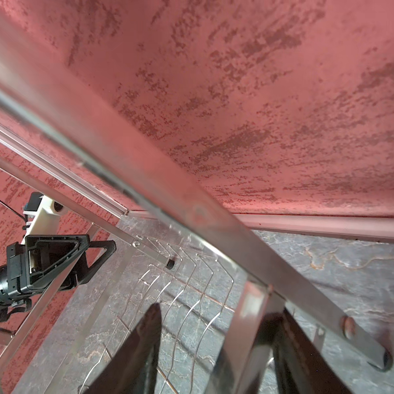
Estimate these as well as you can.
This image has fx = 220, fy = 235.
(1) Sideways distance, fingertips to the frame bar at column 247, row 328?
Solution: Right 0.5 inches.
